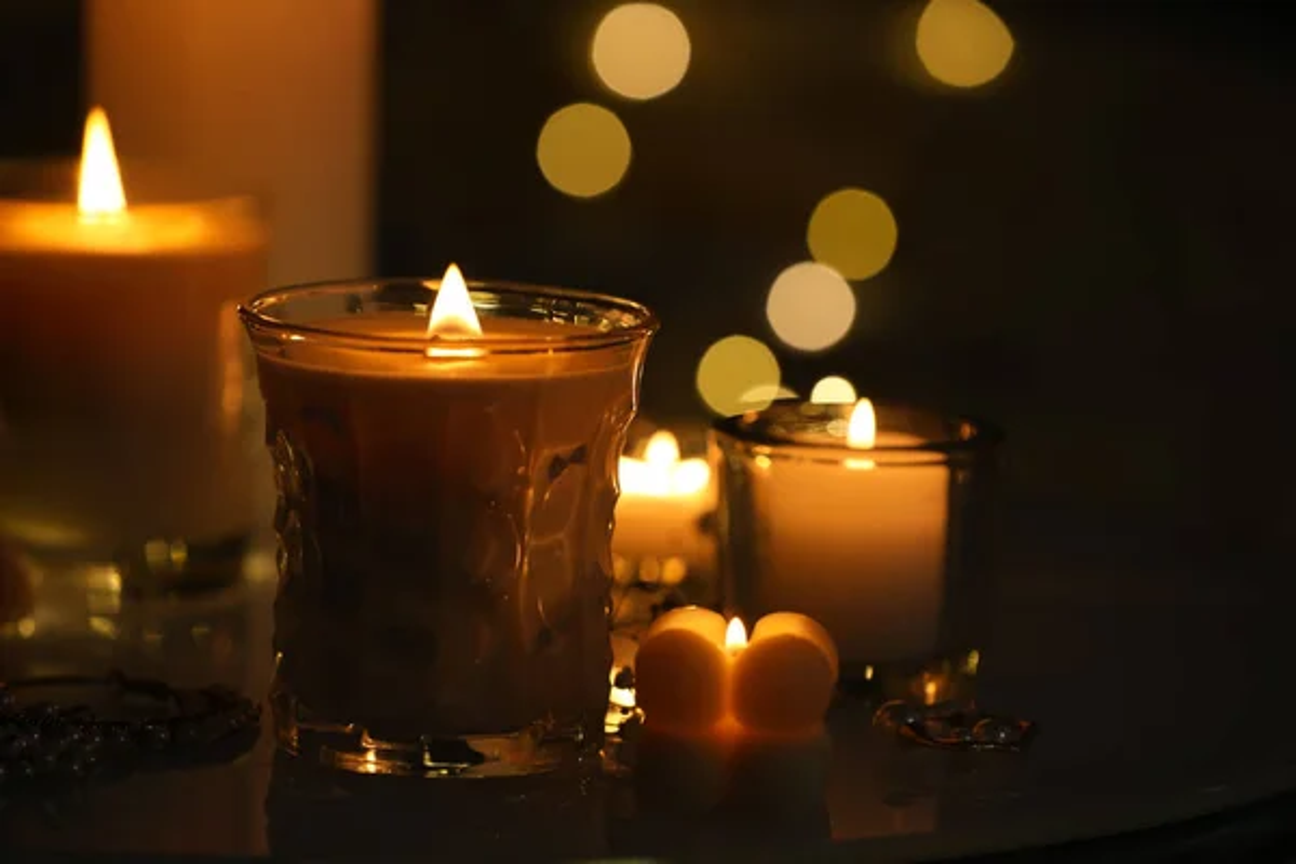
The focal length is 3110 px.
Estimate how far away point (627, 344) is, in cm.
61.4
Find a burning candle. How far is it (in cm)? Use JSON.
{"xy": [446, 517], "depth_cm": 59.9}
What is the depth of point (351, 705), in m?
0.602
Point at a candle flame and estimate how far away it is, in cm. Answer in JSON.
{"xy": [100, 171], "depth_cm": 75.3}
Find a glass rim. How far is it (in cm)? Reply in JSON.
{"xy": [476, 286], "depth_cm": 65.9}
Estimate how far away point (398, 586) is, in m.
0.599
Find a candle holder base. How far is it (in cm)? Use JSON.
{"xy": [430, 748], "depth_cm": 60.1}
